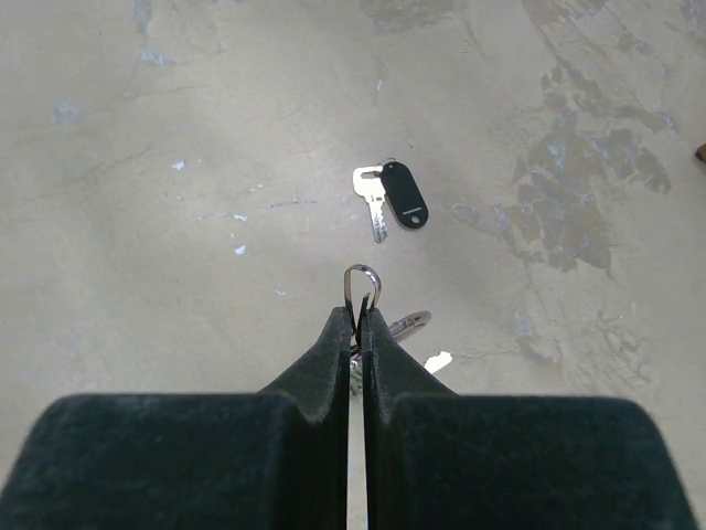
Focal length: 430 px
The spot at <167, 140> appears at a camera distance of 285mm.
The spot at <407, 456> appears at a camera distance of 34mm.
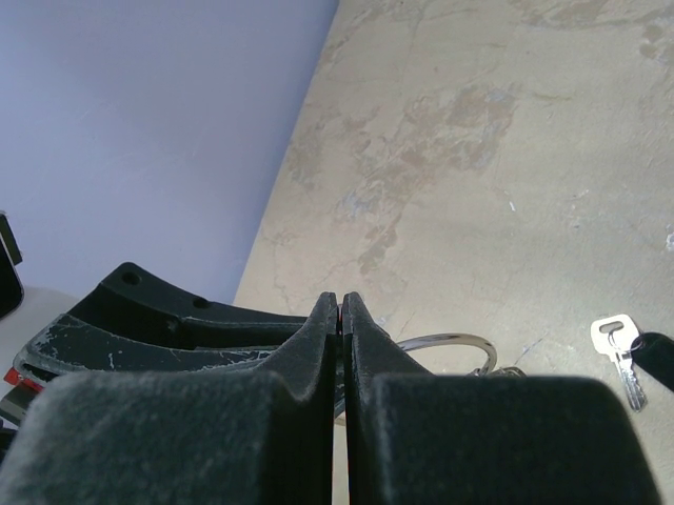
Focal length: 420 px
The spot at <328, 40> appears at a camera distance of 650mm.
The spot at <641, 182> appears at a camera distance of 255mm.
